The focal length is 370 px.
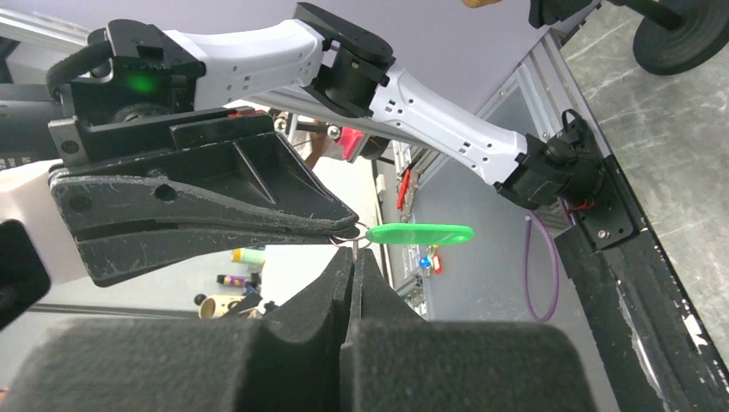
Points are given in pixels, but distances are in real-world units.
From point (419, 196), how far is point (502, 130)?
52.7 centimetres

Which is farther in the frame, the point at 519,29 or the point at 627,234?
the point at 519,29

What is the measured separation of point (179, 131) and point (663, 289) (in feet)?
1.67

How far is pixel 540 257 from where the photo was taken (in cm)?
58.7

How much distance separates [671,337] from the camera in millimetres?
405

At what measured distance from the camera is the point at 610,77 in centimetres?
53.3

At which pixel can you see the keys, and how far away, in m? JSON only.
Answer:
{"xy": [421, 233], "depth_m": 0.159}

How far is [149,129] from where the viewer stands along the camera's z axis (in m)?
0.18

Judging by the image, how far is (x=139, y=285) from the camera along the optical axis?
2.37m

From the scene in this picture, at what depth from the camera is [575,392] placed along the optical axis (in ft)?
0.10

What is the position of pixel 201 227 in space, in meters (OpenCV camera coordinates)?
(-0.075, 0.010, 0.165)

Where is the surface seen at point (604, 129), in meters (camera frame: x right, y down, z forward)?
(0.332, -0.107, 0.525)

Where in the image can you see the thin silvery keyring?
(353,234)

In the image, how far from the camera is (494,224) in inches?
27.40

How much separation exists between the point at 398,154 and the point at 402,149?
1.27 inches

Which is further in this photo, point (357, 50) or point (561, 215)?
point (561, 215)

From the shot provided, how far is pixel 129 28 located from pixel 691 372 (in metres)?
0.60

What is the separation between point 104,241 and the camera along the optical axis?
0.16 metres

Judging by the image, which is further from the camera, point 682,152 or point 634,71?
point 634,71
